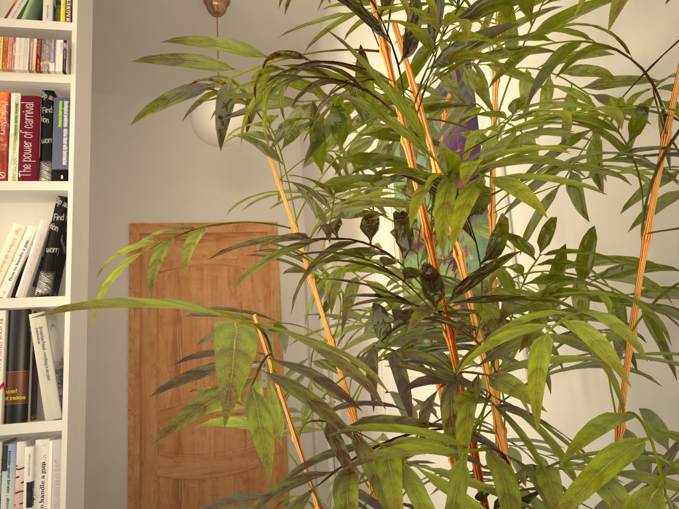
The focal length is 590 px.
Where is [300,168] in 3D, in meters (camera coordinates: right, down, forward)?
(-0.27, -0.56, 4.01)

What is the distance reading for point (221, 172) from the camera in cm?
389

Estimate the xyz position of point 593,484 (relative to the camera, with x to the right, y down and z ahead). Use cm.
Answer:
(16, 14, 36)

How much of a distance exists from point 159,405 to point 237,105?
75.3 inches

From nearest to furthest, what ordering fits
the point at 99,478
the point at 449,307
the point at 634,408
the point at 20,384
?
the point at 449,307 → the point at 634,408 → the point at 20,384 → the point at 99,478

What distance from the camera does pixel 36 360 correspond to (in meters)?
1.70

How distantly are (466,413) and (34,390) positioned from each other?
66.9 inches

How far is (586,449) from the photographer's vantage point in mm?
1025

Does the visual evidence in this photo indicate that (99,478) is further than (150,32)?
Yes

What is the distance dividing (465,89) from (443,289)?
1.02m

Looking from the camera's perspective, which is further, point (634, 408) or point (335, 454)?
point (634, 408)

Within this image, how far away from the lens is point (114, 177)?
147 inches

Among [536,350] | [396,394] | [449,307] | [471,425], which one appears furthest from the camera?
[396,394]

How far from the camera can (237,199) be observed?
3.88m

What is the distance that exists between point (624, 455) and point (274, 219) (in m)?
3.60

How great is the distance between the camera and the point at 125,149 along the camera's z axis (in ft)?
12.4

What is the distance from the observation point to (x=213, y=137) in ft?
8.91

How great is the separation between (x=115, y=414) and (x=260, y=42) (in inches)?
91.3

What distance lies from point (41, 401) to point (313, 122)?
1.57m

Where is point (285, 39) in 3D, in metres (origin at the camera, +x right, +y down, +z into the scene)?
(-0.30, -1.19, 3.32)

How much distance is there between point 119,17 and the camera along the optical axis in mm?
3015

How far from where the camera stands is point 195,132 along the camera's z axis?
2.75 meters

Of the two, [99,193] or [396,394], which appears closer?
[396,394]
